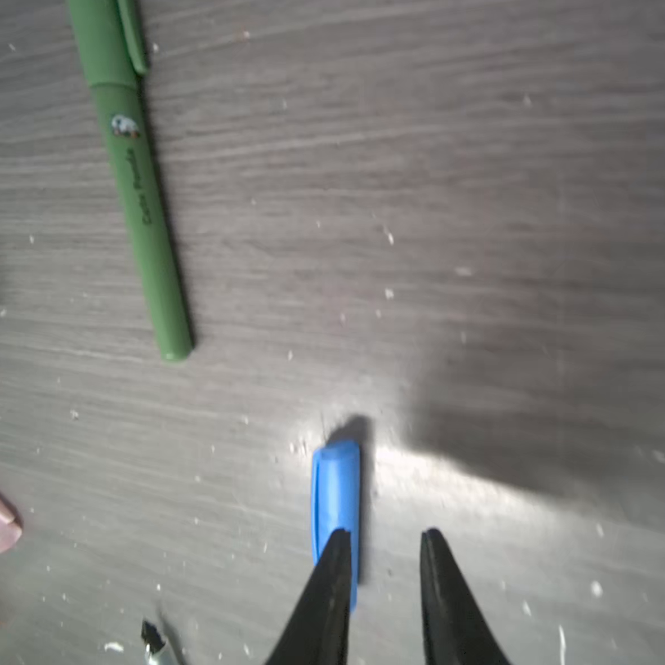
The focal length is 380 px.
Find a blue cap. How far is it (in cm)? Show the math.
Location: (337, 486)
Opposite edges: (311, 525), (360, 526)
Size in the image = √((360 − 311)² + (526 − 525)²) = 49 px
Physical size ≈ 1.6 cm
Depth = focal length × physical size / size in the image = 380 × 1.6 / 49 = 12.4 cm
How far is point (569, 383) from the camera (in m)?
0.10
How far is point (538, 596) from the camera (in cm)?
11.2
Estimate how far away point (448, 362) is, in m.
0.11
